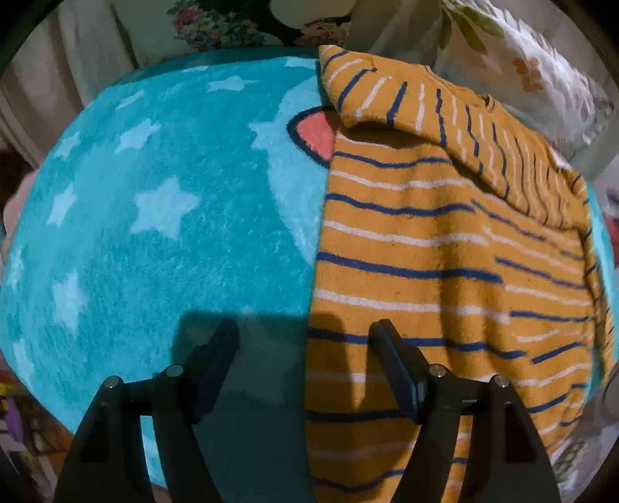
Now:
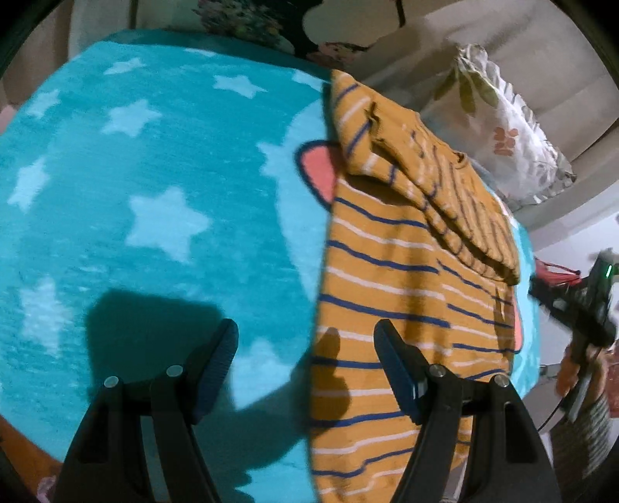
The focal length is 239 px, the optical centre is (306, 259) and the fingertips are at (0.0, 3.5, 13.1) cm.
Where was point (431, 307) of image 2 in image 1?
[470, 255]
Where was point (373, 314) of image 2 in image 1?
[390, 274]
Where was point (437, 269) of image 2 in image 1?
[471, 206]
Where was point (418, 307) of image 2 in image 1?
[452, 258]
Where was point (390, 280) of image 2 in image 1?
[411, 230]
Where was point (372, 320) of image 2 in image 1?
[390, 281]
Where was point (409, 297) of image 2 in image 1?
[439, 248]
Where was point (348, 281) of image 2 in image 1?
[353, 235]
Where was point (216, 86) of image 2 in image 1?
[208, 90]
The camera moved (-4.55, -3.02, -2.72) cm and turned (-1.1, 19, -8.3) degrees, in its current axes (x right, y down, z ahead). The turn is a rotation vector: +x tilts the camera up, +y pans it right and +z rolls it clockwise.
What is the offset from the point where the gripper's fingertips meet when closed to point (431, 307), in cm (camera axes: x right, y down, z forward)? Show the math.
In image 1: (470, 255)
Lens distortion: noticeable, but triangulation still works here
With the camera's turn undone = (470, 255) rotated by (1.1, -19, 8.3) degrees = (372, 266)
Parallax in x = 372 - 431 = -59 px
Pixels from centre = 372 - 306 = 66 px
Depth = (focal length × move right - pixels from centre × move ahead) / parallax = (239 × (-4.55) - 66 × (-2.72)) / (-59) = (-1087.45 - (-179.52)) / (-59) = -907.93 / (-59) = 15.4 cm
Right of the camera ≈ 9.1 cm
Down from the camera ≈ 3.5 cm
From the fingertips = (right, down, depth) - fingertips = (9.1, 3.5, 15.4) - (0.0, 3.5, 13.1) = (9.1, 0.0, 2.3) cm
Between the fingers? no
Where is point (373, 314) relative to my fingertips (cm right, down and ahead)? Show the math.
In image 1: (390, 274)
Lens distortion: small
With the camera's turn undone = (390, 274) rotated by (1.1, -19, 8.3) degrees = (305, 274)
Parallax in x = 305 - 373 = -68 px
Pixels from centre = 305 - 306 = -1 px
Depth = (focal length × move right - pixels from centre × move ahead) / parallax = (239 × (-4.55) - (-1) × (-2.72)) / (-68) = (-1087.45 - 2.72) / (-68) = -1090.17 / (-68) = 16.0 cm
Right of the camera ≈ 4.7 cm
Down from the camera ≈ 3.9 cm
From the fingertips = (right, down, depth) - fingertips = (4.7, 3.9, 16.0) - (0.0, 3.5, 13.1) = (4.7, 0.4, 2.9) cm
Between the fingers? no
